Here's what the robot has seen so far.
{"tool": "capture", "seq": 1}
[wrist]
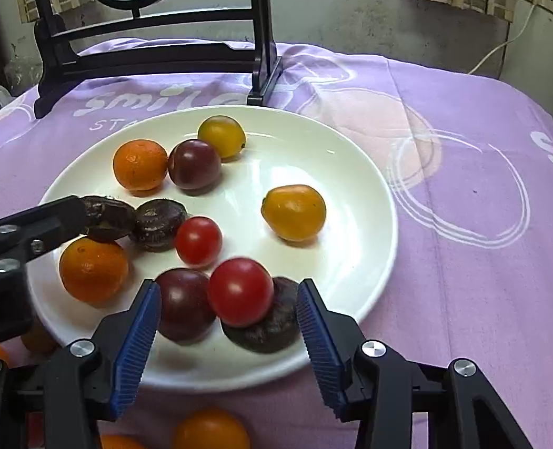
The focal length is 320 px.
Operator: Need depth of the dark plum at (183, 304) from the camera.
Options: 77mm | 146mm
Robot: 146mm
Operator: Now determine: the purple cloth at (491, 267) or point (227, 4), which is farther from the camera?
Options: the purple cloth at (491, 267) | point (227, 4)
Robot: point (227, 4)
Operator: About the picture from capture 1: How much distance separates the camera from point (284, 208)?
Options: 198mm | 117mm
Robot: 198mm
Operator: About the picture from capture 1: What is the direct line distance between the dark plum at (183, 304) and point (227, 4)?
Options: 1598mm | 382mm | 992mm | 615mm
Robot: 992mm
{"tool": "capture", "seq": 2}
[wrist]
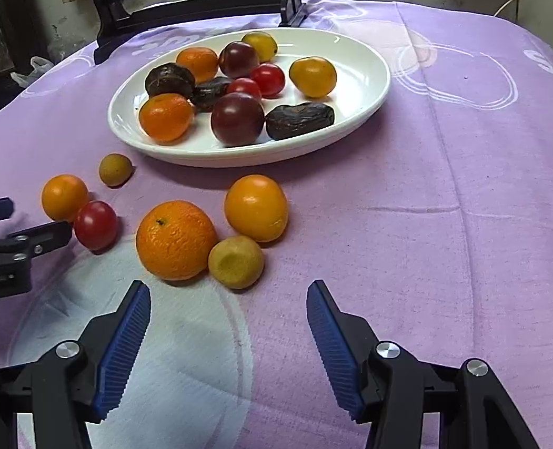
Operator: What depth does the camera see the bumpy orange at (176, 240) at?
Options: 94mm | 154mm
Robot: 154mm
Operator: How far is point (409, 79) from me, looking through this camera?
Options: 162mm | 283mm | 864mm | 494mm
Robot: 283mm
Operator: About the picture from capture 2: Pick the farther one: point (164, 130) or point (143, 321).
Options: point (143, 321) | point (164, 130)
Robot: point (164, 130)
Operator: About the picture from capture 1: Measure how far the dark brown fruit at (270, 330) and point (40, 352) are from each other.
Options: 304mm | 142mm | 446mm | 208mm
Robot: 142mm
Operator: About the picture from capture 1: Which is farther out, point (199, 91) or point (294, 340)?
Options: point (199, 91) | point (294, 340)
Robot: point (199, 91)
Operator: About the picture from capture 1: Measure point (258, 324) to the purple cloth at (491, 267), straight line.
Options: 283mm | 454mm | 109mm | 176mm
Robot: 176mm
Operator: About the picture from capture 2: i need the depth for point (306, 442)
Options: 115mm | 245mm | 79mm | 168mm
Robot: 115mm
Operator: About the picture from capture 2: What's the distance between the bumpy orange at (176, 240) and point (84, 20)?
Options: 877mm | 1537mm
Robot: 1537mm
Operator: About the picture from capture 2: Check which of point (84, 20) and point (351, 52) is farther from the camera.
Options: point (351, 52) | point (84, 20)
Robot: point (84, 20)
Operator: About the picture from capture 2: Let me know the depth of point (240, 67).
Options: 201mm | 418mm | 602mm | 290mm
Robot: 290mm
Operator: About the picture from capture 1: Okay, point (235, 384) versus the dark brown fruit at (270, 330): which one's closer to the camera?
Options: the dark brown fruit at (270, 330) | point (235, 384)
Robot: point (235, 384)
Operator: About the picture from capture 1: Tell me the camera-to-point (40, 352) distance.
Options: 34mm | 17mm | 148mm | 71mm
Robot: 148mm
